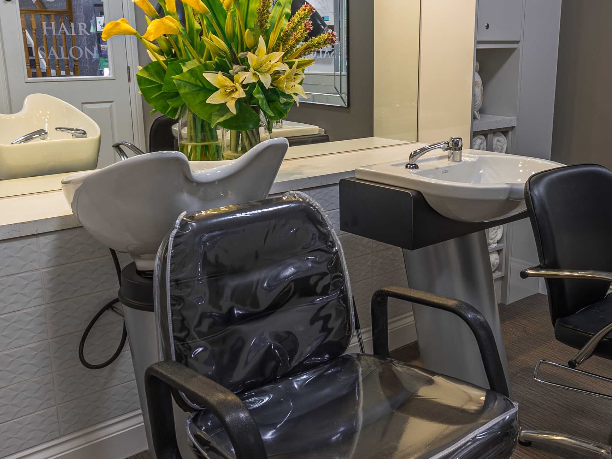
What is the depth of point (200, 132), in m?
2.199
